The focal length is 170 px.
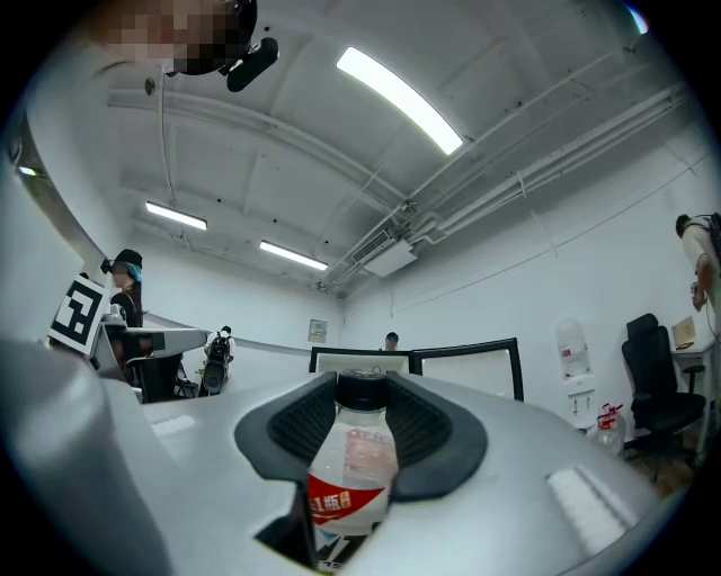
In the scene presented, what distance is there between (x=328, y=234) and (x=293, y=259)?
33.86 inches

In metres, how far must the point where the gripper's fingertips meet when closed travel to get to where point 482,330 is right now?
2.381

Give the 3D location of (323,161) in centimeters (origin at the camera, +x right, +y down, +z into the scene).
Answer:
(-51.3, -171.0, 200.7)

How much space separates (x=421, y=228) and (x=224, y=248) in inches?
155.60

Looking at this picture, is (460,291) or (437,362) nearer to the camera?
(437,362)

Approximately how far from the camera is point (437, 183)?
7.405 ft

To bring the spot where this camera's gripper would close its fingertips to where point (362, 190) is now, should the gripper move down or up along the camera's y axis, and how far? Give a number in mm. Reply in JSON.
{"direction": "up", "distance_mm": 1315}

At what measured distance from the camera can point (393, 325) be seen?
3144 millimetres

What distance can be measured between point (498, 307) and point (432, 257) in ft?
4.588

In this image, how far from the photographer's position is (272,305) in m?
3.738

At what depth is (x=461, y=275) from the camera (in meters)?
2.287

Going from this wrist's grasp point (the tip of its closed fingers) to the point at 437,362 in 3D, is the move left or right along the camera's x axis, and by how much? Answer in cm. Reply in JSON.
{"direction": "right", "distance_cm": 30.2}

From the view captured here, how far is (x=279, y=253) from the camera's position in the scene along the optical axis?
270.5cm

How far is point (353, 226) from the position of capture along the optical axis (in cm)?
306.7

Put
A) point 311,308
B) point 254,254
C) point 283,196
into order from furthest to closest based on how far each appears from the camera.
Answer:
point 311,308 → point 254,254 → point 283,196

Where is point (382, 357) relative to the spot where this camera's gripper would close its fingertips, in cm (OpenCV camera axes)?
(9.3, 23.9, 55.2)

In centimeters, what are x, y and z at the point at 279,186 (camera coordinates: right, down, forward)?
(-126.7, -155.3, 228.4)

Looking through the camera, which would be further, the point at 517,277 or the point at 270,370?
the point at 270,370

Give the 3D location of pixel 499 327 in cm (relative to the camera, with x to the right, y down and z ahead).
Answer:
(166.0, 51.1, 167.9)

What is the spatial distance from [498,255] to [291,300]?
4.252 m

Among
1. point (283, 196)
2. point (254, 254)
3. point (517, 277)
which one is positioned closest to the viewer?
point (517, 277)

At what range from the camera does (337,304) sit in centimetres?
485.5

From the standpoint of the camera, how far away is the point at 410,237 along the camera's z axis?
8.141ft

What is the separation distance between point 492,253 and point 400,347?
2.093m

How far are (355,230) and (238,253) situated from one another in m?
2.637

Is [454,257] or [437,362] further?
[454,257]

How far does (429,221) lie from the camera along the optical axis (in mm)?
2251
